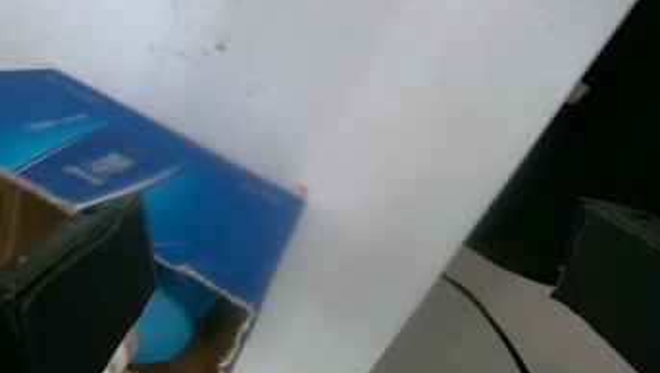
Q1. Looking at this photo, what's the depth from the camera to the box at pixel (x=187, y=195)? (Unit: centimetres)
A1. About 27.5 centimetres

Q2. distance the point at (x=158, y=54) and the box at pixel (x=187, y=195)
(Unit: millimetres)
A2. About 139 millimetres

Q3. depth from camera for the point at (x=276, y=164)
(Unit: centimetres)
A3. About 36.2 centimetres

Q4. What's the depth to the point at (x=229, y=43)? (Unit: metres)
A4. About 0.332 metres

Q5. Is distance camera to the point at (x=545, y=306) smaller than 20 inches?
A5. No

